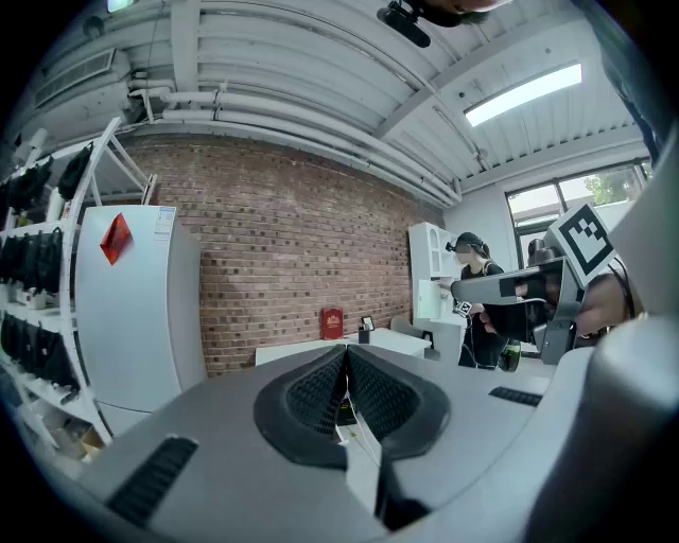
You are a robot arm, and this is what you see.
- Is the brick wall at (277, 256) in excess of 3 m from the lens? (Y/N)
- N
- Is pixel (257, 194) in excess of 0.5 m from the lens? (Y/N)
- Y
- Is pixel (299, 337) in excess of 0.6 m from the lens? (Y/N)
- Y
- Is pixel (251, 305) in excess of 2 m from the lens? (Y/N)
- N
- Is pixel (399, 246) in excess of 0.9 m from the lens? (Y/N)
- Y
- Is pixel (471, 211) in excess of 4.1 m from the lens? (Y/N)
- N
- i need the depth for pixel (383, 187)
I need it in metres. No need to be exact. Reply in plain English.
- The depth of pixel (383, 187) is 1.8 m.
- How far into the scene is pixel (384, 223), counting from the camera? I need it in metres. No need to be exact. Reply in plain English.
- The z-distance from the camera to pixel (384, 223) is 1.8 m.
